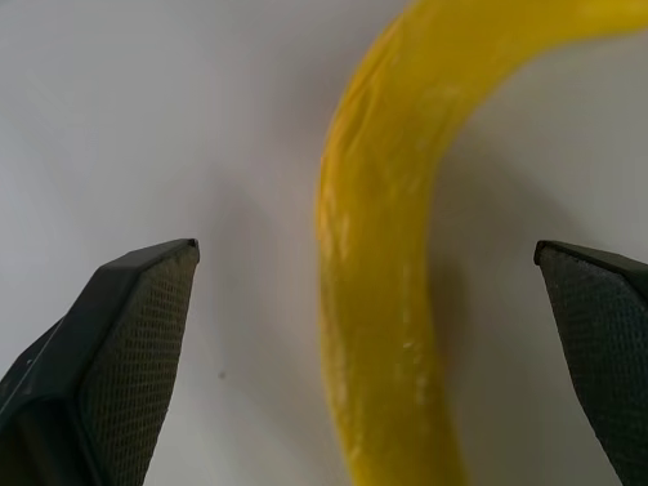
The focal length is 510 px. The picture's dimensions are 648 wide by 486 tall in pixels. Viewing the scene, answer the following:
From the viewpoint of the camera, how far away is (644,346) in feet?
0.23

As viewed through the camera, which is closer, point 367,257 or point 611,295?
point 611,295

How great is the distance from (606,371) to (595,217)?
0.05 meters

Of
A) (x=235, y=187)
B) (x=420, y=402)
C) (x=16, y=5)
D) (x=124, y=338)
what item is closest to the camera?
(x=124, y=338)

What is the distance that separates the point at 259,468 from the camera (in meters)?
0.11

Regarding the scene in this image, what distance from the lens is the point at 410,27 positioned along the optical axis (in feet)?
0.35

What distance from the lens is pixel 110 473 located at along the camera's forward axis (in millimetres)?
65

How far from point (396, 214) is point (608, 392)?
0.155 ft

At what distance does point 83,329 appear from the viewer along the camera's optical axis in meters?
0.07

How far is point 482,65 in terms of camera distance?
110mm

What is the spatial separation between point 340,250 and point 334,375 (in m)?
0.02

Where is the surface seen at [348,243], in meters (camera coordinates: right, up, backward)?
(0.005, 0.000, -0.100)

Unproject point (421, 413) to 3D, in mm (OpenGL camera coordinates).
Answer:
(18, -31, -95)

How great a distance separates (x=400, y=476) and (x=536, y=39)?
9.8 centimetres

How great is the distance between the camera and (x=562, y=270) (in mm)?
93

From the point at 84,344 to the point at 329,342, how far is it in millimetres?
49

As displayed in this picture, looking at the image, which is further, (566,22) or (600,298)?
(566,22)

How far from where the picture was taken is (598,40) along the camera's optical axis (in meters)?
0.12

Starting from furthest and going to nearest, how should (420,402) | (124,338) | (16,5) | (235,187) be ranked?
(16,5) > (235,187) > (420,402) > (124,338)

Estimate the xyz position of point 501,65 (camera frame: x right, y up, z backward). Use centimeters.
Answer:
(4.0, 4.0, -11.3)

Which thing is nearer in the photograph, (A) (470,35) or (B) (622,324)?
(B) (622,324)

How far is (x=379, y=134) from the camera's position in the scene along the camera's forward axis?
0.10 metres

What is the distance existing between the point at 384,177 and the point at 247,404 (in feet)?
0.19
